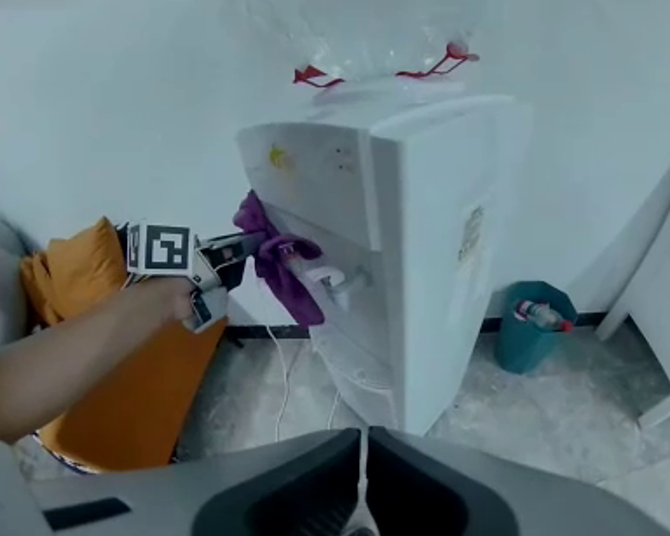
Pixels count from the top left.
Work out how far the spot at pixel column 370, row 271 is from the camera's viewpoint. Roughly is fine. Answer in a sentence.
The range from the camera to the spot at pixel column 370, row 271 is 0.29 m.

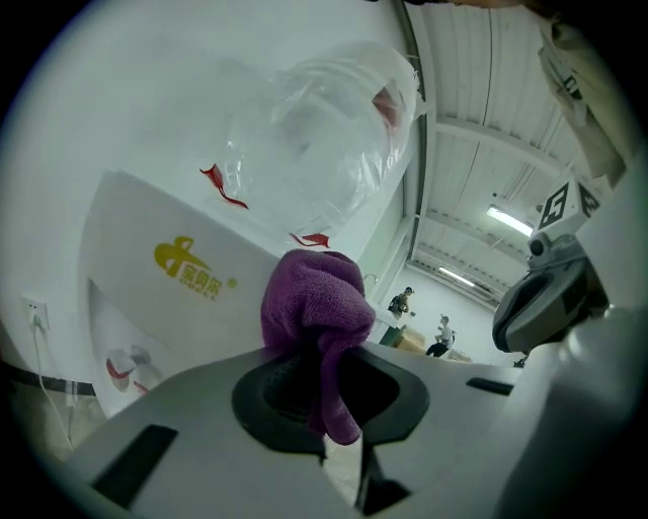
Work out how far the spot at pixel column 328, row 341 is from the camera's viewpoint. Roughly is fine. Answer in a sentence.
The range from the camera to the spot at pixel column 328, row 341 is 0.09 m.

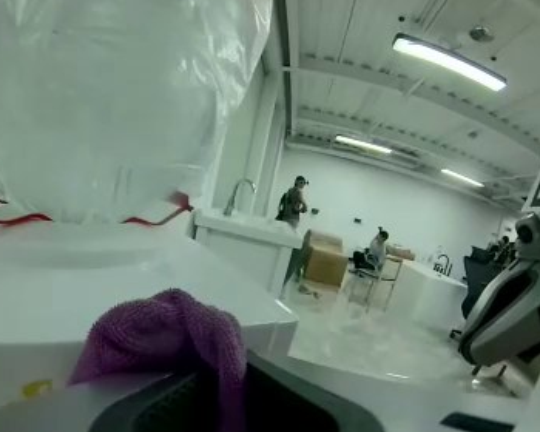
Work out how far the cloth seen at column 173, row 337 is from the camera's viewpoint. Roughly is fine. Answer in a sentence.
The range from the camera to the cloth seen at column 173, row 337 is 0.08 m.

